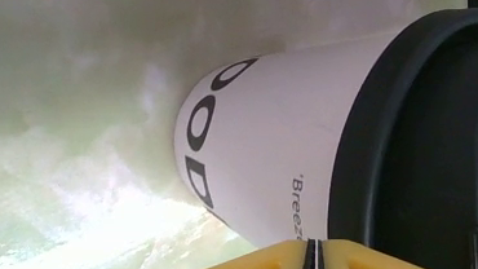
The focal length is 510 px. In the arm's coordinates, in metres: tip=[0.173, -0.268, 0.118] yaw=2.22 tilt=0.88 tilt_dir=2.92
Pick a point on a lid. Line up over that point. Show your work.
Lid: at (463, 144)
Where the gripper would land: (107, 161)
Error right in the image ≈ 0.027 m
Error up in the image ≈ 0.016 m
Image right, in the arm's axes = (cos(yaw), sin(yaw)) = (cos(2.22), sin(2.22)) = (-0.605, 0.797)
Image up, in the arm's axes = (-sin(yaw), cos(yaw)) = (-0.797, -0.605)
Move = error right × image right + error up × image up = 0.027 × (-0.605, 0.797) + 0.016 × (-0.797, -0.605) = (-0.029, 0.012) m
Target = tip + move = (0.173, -0.268) + (-0.029, 0.012) = (0.144, -0.256) m
Length of the move = √((-0.029)² + 0.012²) = 0.031 m
Lined up already (within 0.02 m)? 0.031 ≥ 0.02, so no
